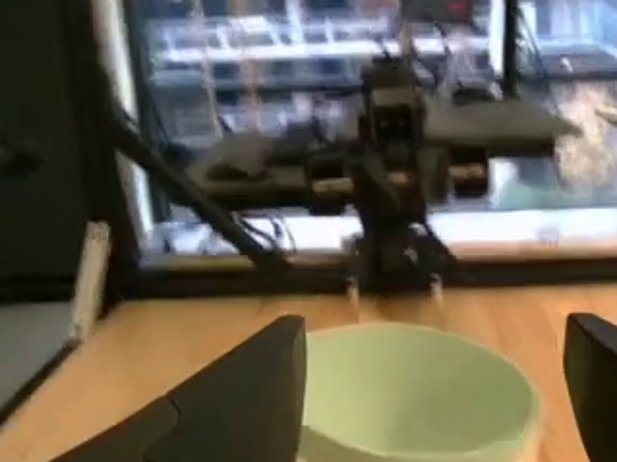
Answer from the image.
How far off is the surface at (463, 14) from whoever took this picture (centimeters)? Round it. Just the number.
117
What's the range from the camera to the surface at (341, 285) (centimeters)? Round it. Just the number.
84
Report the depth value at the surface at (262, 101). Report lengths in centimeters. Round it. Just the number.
379
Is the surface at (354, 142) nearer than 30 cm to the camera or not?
no
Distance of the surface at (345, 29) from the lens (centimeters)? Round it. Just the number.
362
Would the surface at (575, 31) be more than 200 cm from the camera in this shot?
yes
